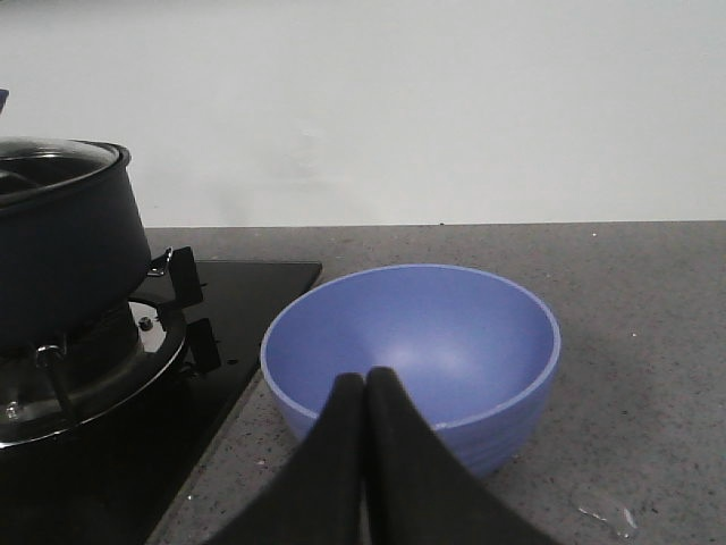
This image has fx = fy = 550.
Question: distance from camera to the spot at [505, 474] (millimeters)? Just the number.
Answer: 286

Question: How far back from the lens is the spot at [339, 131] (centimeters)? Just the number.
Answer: 57.0

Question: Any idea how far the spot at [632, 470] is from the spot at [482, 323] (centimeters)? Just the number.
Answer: 10.4

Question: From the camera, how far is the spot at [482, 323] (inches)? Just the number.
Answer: 12.8

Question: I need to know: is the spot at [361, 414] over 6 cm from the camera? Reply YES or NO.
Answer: YES

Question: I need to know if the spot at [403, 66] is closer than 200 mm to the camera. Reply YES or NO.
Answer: NO

